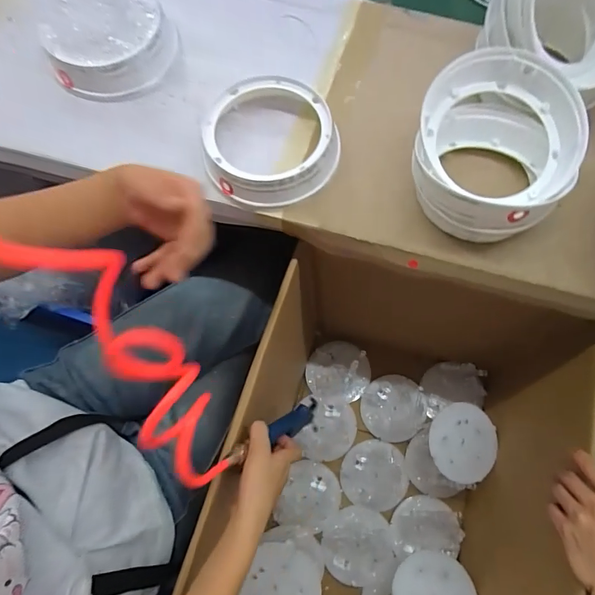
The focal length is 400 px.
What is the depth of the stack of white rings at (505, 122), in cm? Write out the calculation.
Opposite edges: (500, 47), (500, 241)
True size ~ 19.7 cm
Size in the image = 241 - 47 = 194 px
Distance = focal length * true size / size in the image = 400 * 19.7 / 194 = 40.6 cm
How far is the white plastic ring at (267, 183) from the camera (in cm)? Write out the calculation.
Opposite edges: (201, 142), (340, 142)
True size ~ 15.4 cm
Size in the image = 340 - 201 = 139 px
Distance = focal length * true size / size in the image = 400 * 15.4 / 139 = 44.3 cm
